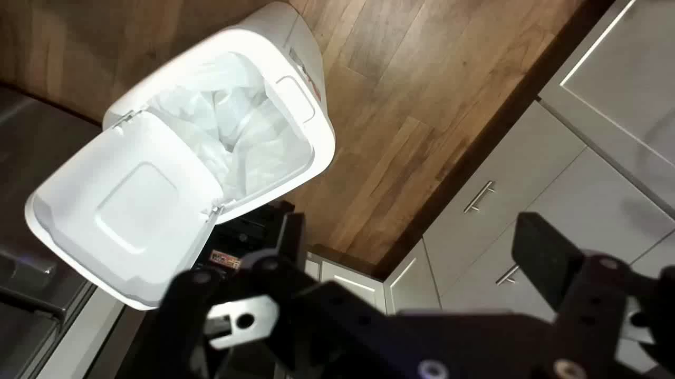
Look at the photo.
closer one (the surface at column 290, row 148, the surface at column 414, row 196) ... surface at column 290, row 148
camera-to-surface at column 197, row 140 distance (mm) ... 877
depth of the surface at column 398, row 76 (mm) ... 1252
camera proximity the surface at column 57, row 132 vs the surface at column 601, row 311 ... surface at column 601, row 311
